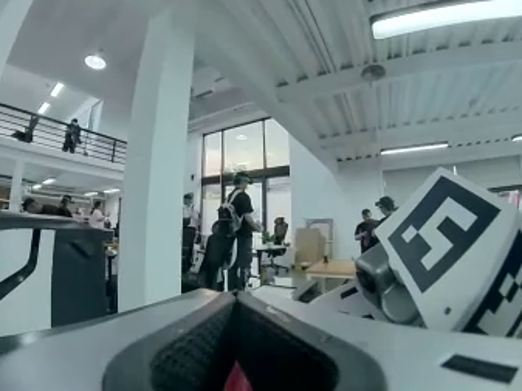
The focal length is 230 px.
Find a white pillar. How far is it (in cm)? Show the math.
Location: (158, 128)
Endpoints: (129, 143), (187, 147)
Span in the image = √((187 − 129)² + (147 − 143)²) = 58 px
Physical span ≈ 29.2 cm
Distance = focal length × physical span / span in the image = 230 × 29.2 / 58 = 115.8 cm
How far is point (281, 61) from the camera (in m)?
2.164
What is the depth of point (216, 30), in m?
1.571
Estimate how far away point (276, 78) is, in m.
2.445
